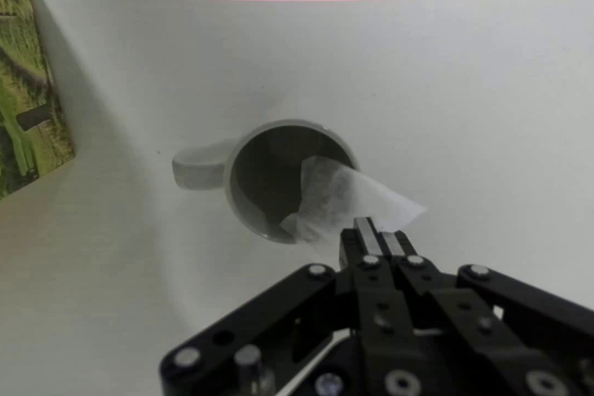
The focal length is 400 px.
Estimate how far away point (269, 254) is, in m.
0.346
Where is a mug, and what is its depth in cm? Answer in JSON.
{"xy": [267, 149], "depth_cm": 29.9}
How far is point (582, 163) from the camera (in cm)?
30.4
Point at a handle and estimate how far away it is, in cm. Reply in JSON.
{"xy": [198, 161], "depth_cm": 30.7}
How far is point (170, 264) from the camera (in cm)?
35.0
